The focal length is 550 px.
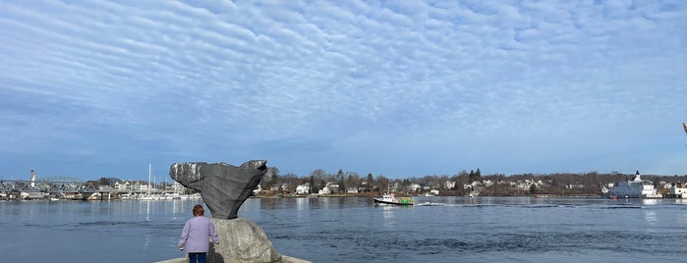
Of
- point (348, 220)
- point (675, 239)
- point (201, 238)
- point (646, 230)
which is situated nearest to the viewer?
point (201, 238)

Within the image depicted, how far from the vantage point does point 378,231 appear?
4381cm

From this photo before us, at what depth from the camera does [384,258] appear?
84.7ft

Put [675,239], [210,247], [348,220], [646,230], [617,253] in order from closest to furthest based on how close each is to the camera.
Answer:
[210,247] < [617,253] < [675,239] < [646,230] < [348,220]

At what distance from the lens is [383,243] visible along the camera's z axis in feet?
109

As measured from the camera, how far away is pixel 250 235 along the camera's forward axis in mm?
17125

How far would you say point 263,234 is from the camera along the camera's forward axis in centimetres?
1766

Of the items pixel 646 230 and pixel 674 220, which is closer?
pixel 646 230

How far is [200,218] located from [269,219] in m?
50.5

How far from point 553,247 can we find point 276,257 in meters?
19.7

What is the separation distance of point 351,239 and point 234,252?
63.9 ft

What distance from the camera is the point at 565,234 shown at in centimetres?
4072

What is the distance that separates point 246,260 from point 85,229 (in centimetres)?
3357

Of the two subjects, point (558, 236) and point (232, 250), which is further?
point (558, 236)

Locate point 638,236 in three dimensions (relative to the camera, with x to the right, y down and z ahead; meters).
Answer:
(21.23, 7.54, 39.91)

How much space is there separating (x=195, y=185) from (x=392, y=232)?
1068 inches

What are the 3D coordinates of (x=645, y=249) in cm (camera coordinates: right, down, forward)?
(1673, 657, 3073)

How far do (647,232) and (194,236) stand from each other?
1659 inches

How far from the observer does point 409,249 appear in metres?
29.9

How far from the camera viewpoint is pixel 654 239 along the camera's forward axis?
36.9 m

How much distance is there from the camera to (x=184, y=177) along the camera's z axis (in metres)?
17.7

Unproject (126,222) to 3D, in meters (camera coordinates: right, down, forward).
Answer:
(-22.13, 9.26, 56.47)

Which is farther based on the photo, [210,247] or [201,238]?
[210,247]
